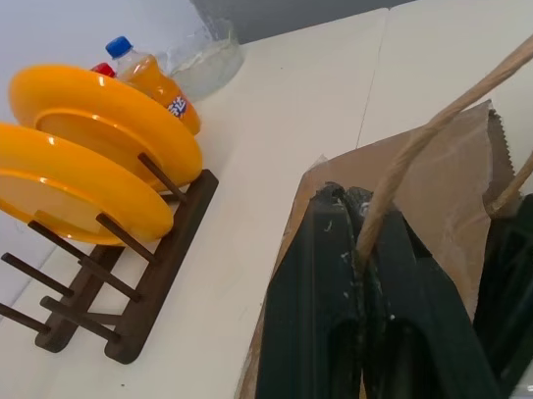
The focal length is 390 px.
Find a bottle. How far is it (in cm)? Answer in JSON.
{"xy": [136, 68], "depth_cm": 50.8}
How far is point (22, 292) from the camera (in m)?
0.464
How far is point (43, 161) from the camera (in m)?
0.291
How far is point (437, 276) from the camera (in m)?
0.063
